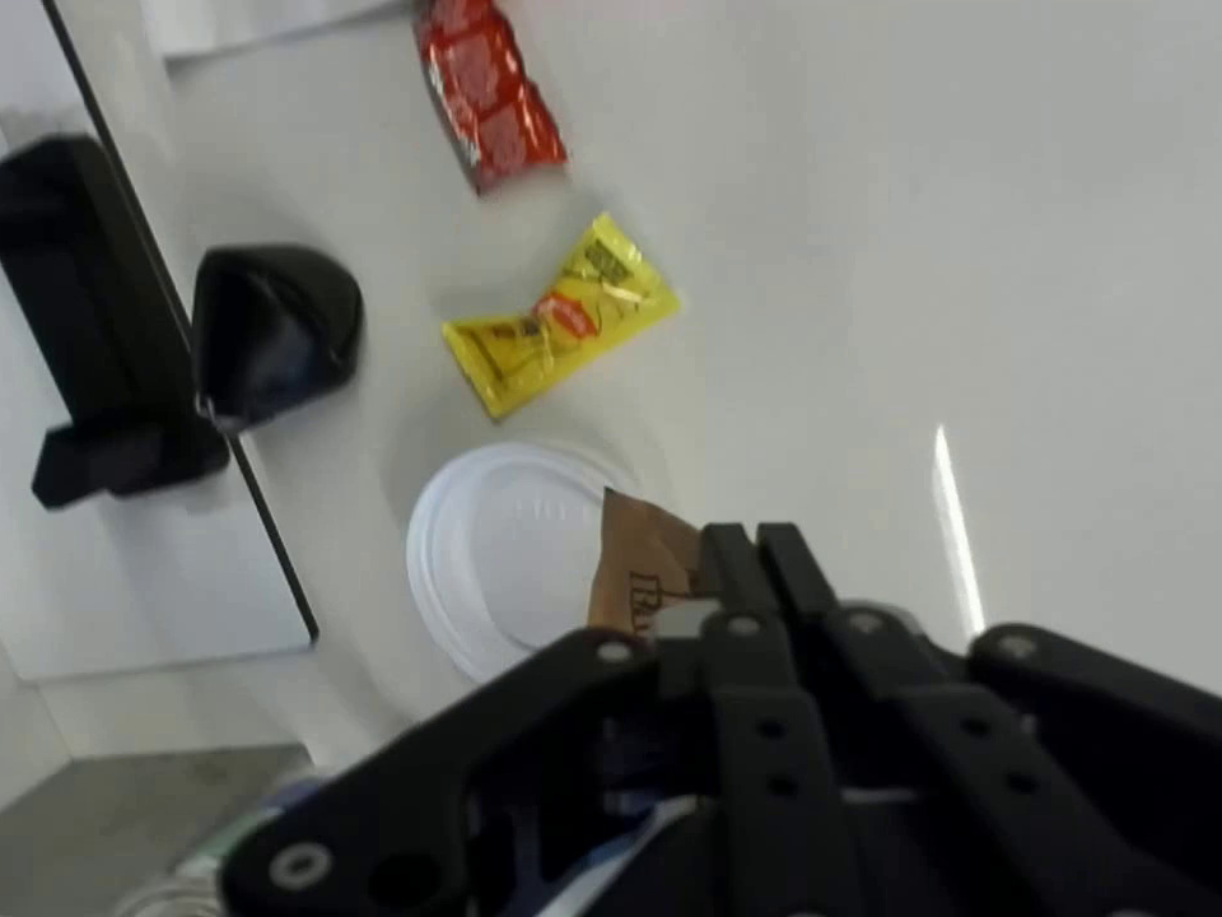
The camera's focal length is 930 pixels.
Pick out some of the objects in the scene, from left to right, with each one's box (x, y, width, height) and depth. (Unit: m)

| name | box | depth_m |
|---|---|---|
| black plastic object | [193, 246, 170, 186] | 0.297 |
| white plastic lid | [406, 442, 225, 239] | 0.332 |
| red snack packet | [416, 0, 152, 194] | 0.284 |
| yellow snack packet | [443, 214, 235, 205] | 0.290 |

